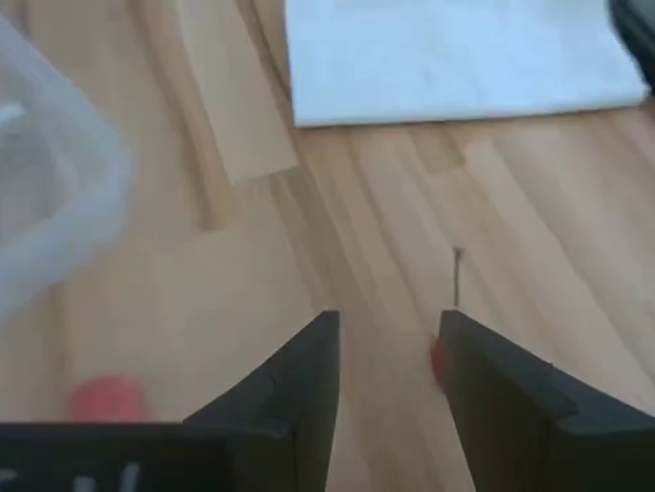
In the left-right direction, the tupperware at (x=3, y=205) is displaced from the claw by 8 in to the left.
Only counting the approach direction, the tupperware at (x=3, y=205) is forward of the fingertip plane by 5 in.
